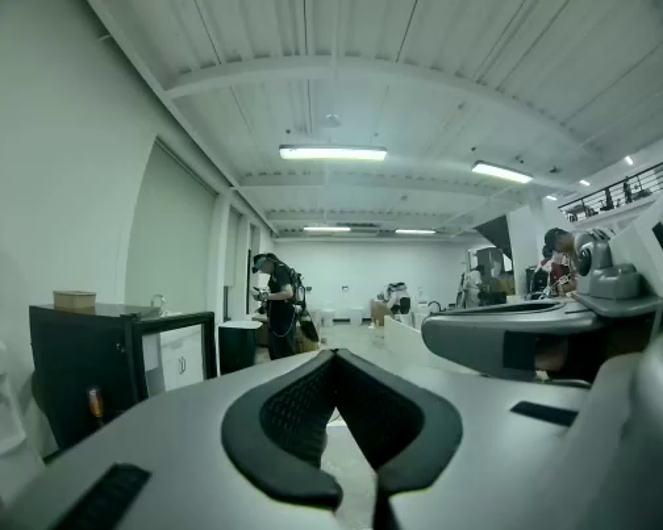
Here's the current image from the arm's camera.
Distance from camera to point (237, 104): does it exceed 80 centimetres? Yes.
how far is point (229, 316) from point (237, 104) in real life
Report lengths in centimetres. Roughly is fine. 336 centimetres.
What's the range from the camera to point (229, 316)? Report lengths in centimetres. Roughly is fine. 346 centimetres.
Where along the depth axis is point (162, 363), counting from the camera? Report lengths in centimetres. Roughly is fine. 47 centimetres.
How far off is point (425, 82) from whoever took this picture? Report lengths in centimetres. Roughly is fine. 116 centimetres.
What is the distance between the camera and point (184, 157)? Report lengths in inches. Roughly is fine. 69 inches.
